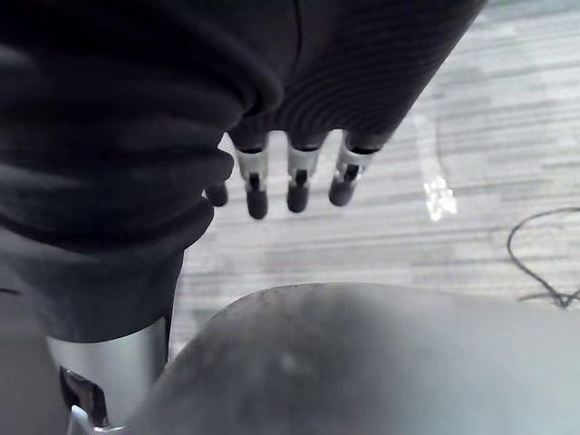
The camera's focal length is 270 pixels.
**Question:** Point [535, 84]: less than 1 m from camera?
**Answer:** yes

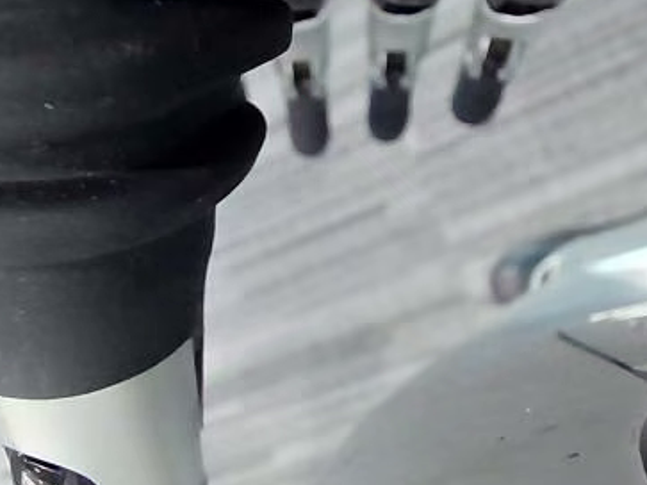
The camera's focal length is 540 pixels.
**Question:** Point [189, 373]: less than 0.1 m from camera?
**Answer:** yes

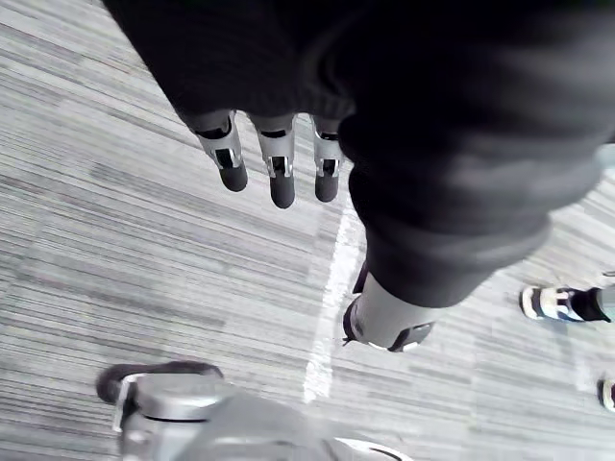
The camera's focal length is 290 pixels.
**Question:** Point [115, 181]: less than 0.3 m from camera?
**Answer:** no

